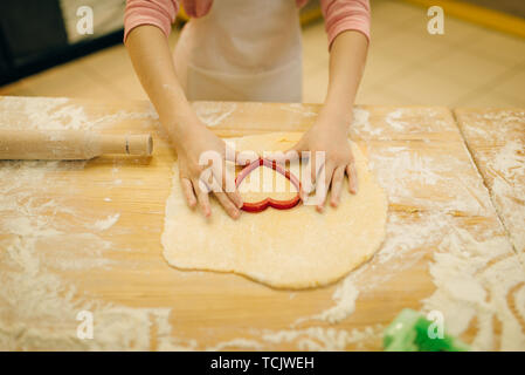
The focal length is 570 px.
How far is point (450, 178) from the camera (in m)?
0.82
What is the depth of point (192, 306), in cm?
67.1
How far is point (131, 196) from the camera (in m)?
0.79
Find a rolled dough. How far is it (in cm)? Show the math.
Pixel: (278, 231)
Endpoints: (161, 238), (384, 224)
Size in the image = √((384 − 161)² + (238 − 224)²) = 223 px
Actual size ≈ 28.5 cm
Depth = focal length × actual size ÷ size in the image = 570 × 28.5 ÷ 223 = 72.8 cm
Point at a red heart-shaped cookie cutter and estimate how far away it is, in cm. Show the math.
Pixel: (269, 200)
Endpoints: (241, 171), (297, 203)
Size in the image = √((297 − 241)² + (203 − 171)²) = 64 px
Actual size ≈ 8.6 cm
Depth = focal length × actual size ÷ size in the image = 570 × 8.6 ÷ 64 = 76.6 cm
